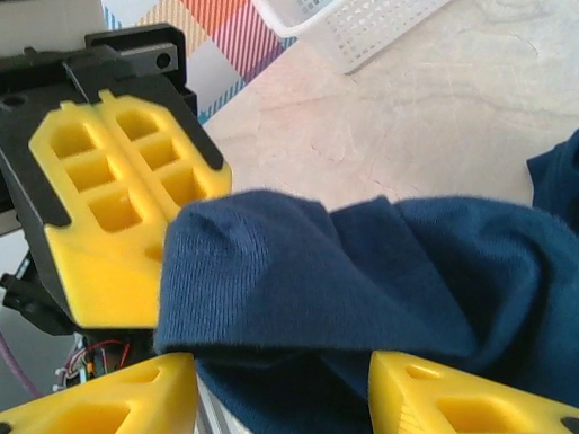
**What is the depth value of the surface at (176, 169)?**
approximately 5 inches

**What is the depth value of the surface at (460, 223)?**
approximately 4 inches

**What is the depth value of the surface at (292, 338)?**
approximately 3 inches

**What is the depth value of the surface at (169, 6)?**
approximately 25 inches

